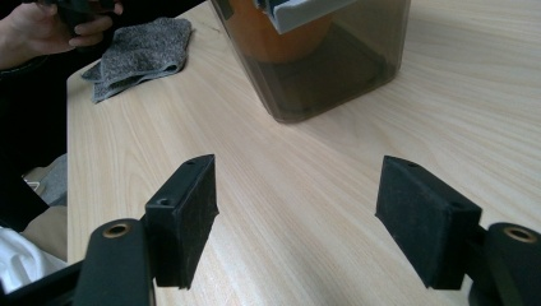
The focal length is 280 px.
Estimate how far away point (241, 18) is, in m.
0.168
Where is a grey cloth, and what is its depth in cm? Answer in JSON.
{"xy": [146, 54], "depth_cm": 39.4}
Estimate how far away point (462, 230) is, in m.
0.067
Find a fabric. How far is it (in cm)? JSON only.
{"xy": [27, 264], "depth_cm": 30.1}
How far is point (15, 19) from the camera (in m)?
0.371
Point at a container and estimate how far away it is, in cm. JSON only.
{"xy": [318, 47], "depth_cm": 19.5}
